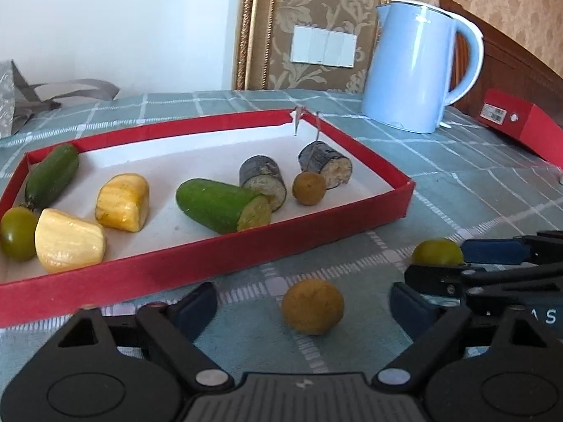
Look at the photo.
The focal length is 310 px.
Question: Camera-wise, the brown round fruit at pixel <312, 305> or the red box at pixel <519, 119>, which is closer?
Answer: The brown round fruit.

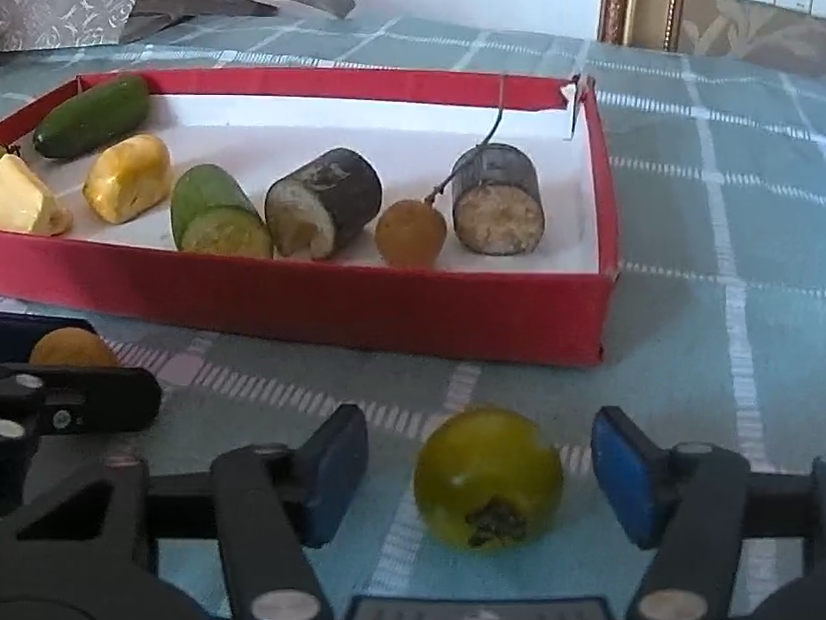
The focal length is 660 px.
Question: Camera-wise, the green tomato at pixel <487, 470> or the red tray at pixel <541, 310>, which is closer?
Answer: The green tomato.

